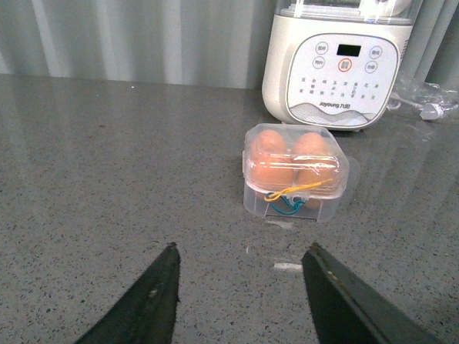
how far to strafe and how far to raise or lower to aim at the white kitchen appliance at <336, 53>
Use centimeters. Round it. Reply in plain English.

Move 17 cm to the right and 2 cm up.

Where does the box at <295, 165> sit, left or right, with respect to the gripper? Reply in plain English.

Right for the box at <295, 165>.

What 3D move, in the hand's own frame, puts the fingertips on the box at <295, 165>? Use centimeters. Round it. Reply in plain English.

The hand-frame displacement from the fingertips to the box at <295, 165> is 7 cm to the right, 6 cm down and 19 cm forward.

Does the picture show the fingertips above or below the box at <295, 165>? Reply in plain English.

In the picture, the fingertips are below the box at <295, 165>.

